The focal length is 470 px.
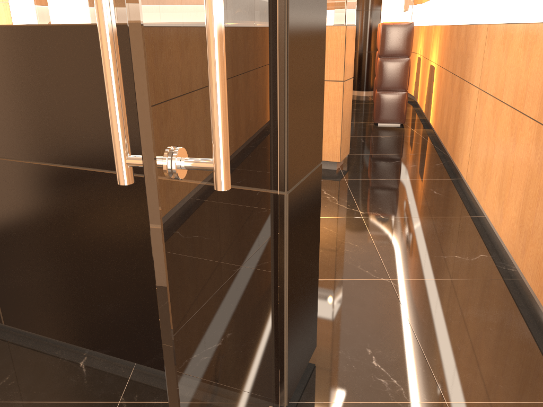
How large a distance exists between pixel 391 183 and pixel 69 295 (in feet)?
10.8

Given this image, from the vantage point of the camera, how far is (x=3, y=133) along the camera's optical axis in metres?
1.91

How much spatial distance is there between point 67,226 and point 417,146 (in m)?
4.95

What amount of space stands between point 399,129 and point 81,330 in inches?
230

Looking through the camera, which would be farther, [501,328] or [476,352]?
[501,328]

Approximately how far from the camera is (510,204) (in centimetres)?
298

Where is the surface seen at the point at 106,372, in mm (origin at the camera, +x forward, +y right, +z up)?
(2093, -733, -754)

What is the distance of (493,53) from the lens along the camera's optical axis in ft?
11.8

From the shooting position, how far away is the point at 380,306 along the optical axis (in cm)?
257

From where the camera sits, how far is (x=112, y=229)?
6.09 ft

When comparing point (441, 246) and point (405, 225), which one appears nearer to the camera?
point (441, 246)

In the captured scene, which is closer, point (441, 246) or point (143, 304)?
point (143, 304)

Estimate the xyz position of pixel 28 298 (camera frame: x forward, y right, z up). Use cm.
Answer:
(220, -114, -45)

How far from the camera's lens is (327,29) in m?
4.55

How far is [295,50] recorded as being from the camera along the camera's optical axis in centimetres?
141

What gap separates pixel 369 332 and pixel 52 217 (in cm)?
157

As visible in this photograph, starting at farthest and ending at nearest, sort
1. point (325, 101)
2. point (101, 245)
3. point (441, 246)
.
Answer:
1. point (325, 101)
2. point (441, 246)
3. point (101, 245)

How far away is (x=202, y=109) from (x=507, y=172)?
9.34ft

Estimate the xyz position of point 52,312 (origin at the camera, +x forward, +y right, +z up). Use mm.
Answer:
(2174, -1013, -506)

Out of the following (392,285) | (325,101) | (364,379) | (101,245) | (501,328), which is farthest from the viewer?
(325,101)

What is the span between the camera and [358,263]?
3.05m

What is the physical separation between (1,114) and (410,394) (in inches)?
79.3

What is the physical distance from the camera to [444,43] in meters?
6.05
